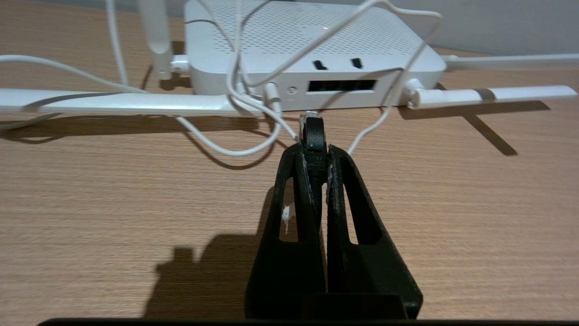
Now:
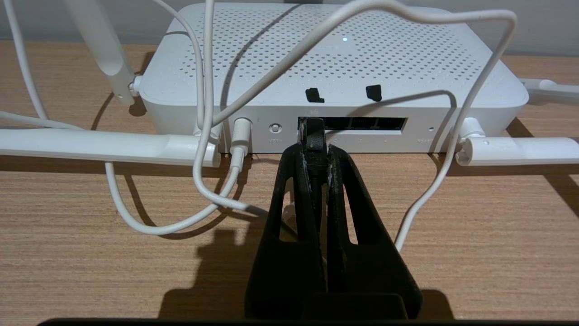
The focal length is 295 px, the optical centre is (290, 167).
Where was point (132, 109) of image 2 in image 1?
[164, 84]
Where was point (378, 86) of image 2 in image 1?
[358, 58]
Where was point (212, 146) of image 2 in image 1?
[259, 101]
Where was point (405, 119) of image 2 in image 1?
[375, 81]
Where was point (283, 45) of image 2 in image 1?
[285, 32]
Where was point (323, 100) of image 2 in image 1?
[325, 68]
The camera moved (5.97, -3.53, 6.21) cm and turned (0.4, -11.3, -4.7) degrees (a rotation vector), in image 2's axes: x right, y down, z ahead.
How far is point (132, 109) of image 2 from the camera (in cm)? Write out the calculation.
In image 1: (164, 84)
Lens distortion: small
Without the rotation = (164, 84) rotated by (-0.4, 11.3, 4.7) degrees = (235, 84)
Parallax in x = 235 - 132 = 103 px
Pixels from centre = 235 - 290 = -55 px
Depth = (focal length * move right - pixels from centre * move ahead) / parallax = (295 * 5.97 - (-55) * 6.21) / 103 = (1761.15 - (-341.55)) / 103 = 2102.7 / 103 = 20.4 cm
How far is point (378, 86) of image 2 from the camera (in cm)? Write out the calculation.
In image 1: (358, 58)
Lens distortion: small
Without the rotation = (358, 58) rotated by (-0.4, 11.3, 4.7) degrees = (432, 61)
Parallax in x = 432 - 378 = 54 px
Pixels from centre = 432 - 290 = 142 px
Depth = (focal length * move right - pixels from centre * move ahead) / parallax = (295 * 5.97 - 142 * 6.21) / 54 = (1761.15 - 881.82) / 54 = 879.33 / 54 = 16.3 cm
